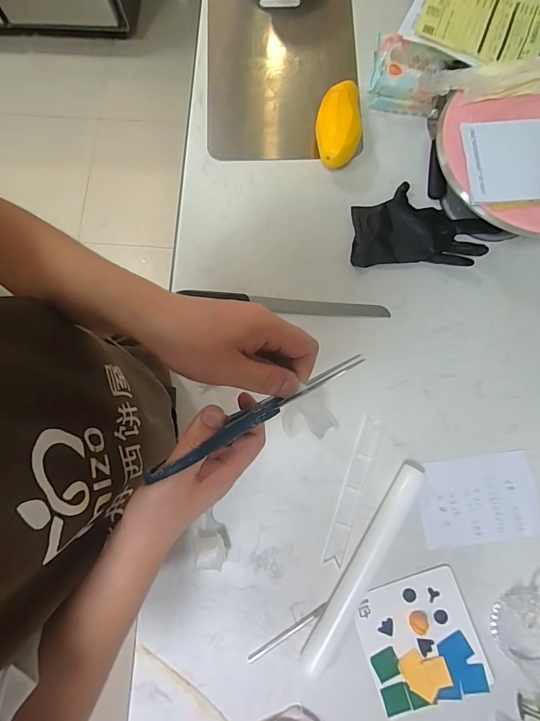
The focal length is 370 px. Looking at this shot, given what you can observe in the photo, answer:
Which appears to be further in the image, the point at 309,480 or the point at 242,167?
the point at 242,167

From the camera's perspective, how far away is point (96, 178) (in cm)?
166.0

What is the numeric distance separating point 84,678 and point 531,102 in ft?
2.852

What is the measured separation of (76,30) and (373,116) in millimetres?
1935

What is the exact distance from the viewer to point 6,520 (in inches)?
7.81

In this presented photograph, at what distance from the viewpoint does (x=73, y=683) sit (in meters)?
0.267

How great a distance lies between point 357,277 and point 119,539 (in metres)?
0.545

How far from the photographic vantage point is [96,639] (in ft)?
0.901

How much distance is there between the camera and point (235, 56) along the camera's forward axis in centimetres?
69.8

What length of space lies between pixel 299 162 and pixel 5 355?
0.642 meters

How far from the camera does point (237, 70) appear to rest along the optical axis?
0.694m

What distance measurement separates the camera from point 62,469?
248mm

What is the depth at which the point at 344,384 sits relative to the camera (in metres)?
0.629

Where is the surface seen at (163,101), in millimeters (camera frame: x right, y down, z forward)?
(-504, -1211, 1657)

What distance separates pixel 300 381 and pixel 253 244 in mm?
431

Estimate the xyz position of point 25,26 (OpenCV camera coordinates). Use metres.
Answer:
(-1.230, -1.675, 1.733)

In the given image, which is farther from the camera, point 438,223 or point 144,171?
point 144,171

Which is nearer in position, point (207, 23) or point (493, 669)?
point (493, 669)

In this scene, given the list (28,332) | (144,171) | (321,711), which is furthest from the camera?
(144,171)

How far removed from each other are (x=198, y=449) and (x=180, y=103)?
1922 mm

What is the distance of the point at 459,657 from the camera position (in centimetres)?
58.0

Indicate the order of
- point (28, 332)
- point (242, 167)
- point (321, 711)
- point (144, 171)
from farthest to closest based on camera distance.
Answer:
1. point (144, 171)
2. point (242, 167)
3. point (321, 711)
4. point (28, 332)

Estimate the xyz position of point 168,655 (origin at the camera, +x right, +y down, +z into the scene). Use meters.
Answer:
(-0.155, 0.443, 0.562)
